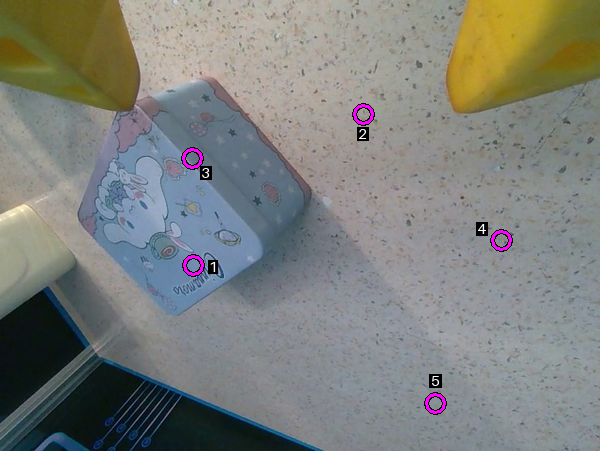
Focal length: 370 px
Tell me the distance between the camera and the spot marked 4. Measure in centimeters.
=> 23.4
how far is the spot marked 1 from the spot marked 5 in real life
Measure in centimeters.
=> 26.9
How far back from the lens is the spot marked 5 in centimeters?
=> 35.5
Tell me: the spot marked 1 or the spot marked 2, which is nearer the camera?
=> spot marked 2
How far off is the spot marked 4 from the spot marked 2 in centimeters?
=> 12.0
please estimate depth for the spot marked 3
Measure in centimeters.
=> 22.1
